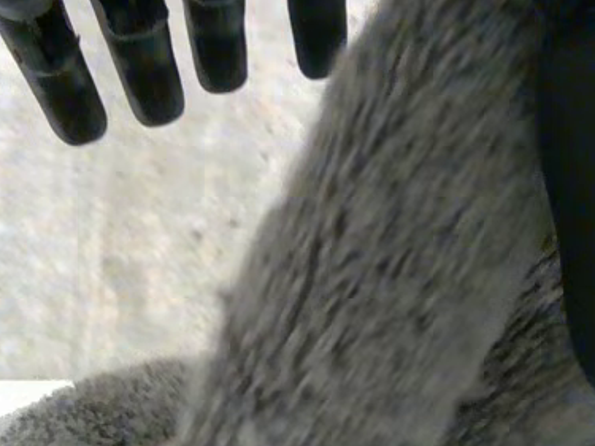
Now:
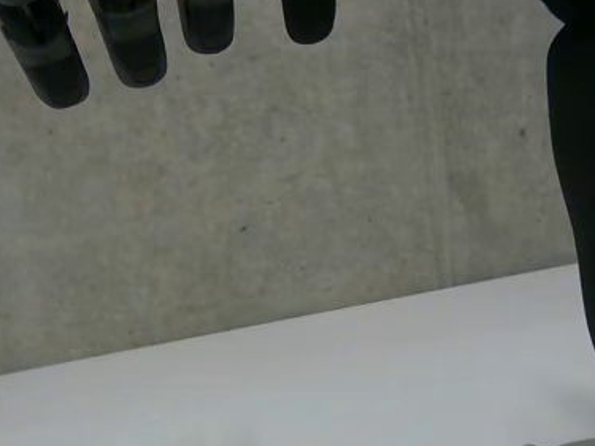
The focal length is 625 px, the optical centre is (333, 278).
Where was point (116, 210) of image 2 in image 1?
out of view
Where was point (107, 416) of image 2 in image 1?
out of view
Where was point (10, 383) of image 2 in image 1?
out of view
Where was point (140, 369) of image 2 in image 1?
out of view
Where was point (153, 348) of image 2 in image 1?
out of view
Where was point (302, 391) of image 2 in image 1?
out of view
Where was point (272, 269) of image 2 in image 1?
out of view
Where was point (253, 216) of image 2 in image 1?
out of view
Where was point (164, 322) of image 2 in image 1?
out of view
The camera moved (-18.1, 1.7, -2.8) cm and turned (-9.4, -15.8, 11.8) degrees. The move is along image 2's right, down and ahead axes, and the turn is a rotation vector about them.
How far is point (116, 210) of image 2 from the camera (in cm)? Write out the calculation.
Match in image 1: out of view, so can't triangulate
Depth ≈ 59.9 cm
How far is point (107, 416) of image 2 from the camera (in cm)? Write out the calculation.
Match in image 1: out of view, so can't triangulate
Depth ≈ 49.3 cm
